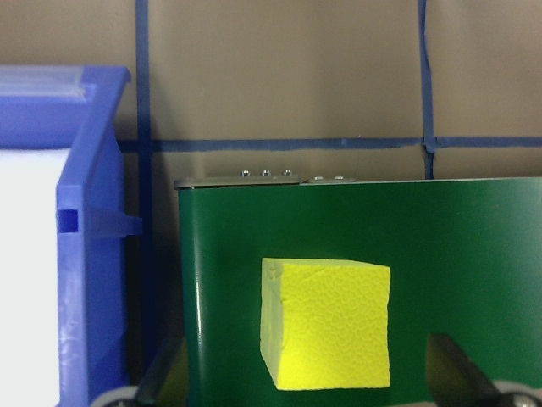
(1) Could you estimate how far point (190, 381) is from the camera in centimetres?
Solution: 24.5
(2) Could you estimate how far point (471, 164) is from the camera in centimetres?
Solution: 35.0
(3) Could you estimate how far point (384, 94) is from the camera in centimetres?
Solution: 34.2
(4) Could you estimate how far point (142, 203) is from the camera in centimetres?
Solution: 31.3
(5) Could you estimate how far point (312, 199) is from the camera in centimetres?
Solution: 25.9
